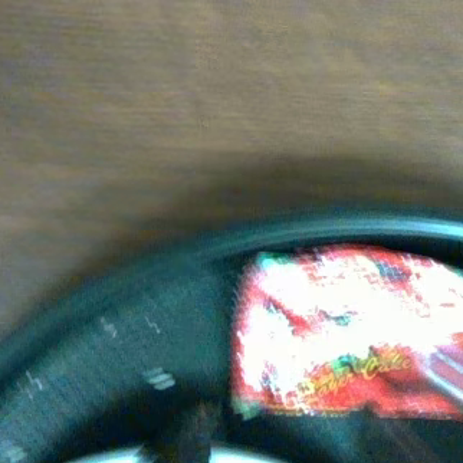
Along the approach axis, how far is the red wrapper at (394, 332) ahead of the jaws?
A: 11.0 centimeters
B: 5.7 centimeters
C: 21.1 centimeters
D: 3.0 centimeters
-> B
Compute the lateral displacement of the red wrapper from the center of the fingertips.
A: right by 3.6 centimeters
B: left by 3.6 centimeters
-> A
